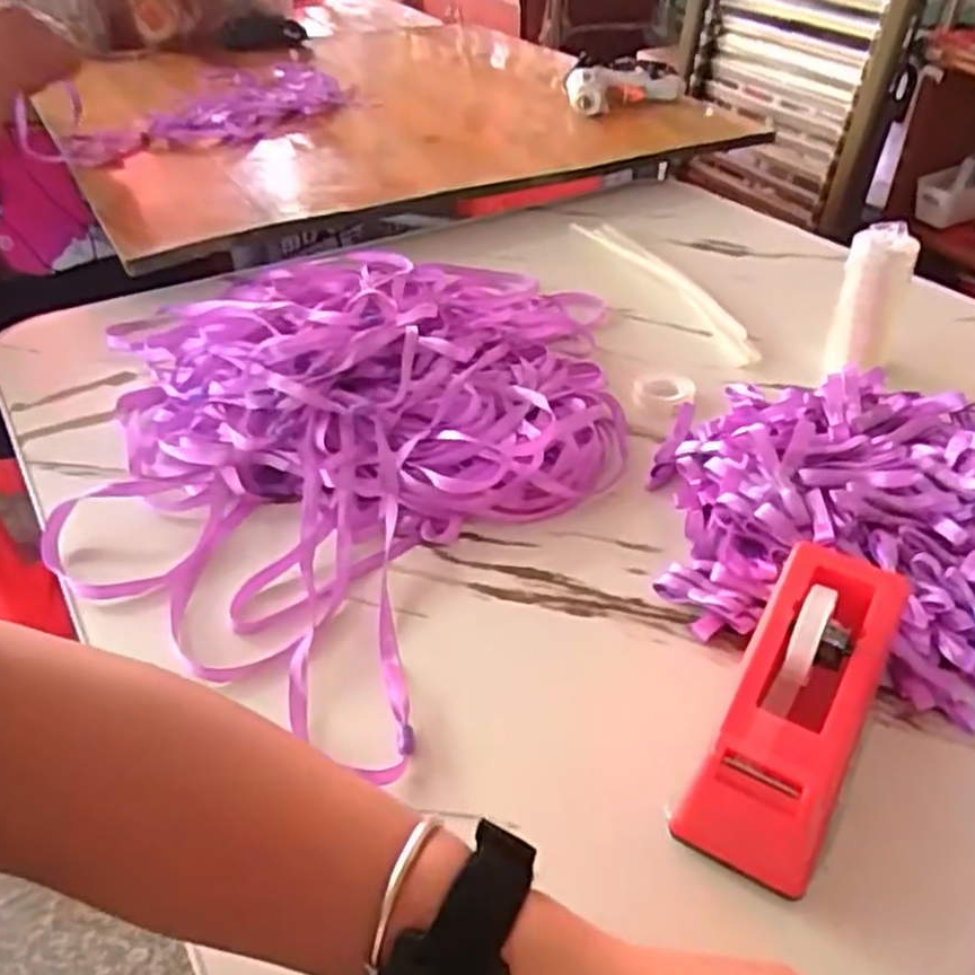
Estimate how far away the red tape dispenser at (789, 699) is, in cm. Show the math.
Endpoints: (868, 563), (730, 869)
Real span: about 15.5 cm
Apparent span = sqrt((868 - 730)^2 + (869 - 563)^2) = 336 px
Focal length: about 800 px
Distance from the camera = focal length * real span / apparent span = 800 * 15.5 / 336 = 36.9 cm
